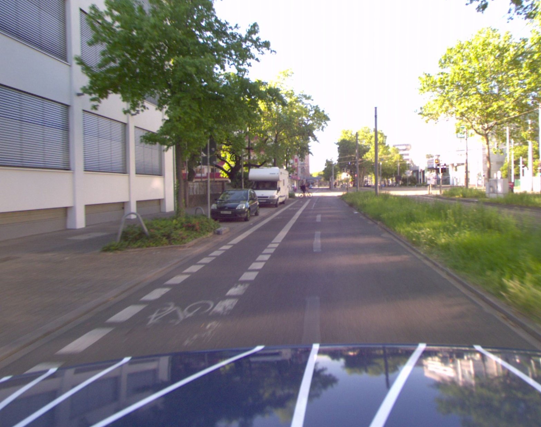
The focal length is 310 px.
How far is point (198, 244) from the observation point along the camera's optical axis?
30.7ft

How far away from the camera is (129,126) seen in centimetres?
1495

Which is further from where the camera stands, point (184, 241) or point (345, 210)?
point (345, 210)

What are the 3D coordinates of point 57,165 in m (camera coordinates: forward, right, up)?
(11.56, -6.91, 1.64)

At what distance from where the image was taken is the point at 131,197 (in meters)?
15.3

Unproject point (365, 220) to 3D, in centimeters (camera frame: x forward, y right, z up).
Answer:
(1319, 419, -33)

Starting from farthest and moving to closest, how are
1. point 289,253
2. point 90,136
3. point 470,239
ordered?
point 90,136 > point 289,253 > point 470,239

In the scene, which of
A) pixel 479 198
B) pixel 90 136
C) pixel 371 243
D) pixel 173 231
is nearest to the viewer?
pixel 371 243

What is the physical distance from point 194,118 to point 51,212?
5.82 m

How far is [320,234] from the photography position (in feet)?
33.7

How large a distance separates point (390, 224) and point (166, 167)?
13.0 metres

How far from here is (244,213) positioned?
1402cm

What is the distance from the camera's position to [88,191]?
42.2 feet

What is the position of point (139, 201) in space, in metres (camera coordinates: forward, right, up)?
(16.05, -6.02, 0.63)

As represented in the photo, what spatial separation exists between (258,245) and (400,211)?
592 cm

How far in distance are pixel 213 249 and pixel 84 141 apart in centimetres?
727

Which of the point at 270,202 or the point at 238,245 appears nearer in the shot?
the point at 238,245

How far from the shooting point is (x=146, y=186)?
54.3 feet

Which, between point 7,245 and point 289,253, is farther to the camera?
point 7,245

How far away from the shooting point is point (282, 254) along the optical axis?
25.6 ft

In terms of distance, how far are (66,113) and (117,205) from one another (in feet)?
13.8

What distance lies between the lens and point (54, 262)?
7889 millimetres

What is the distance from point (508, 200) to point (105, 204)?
68.5 feet
